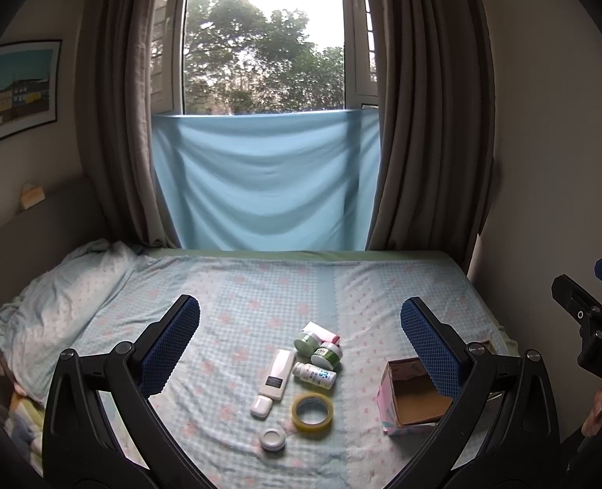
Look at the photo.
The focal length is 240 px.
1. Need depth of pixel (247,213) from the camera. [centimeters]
123.9
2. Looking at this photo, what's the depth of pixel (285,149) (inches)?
42.2
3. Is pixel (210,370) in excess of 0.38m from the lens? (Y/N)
Y.
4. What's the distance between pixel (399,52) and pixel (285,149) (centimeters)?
69.3
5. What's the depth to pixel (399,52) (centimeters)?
64.8
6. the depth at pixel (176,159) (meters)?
1.097
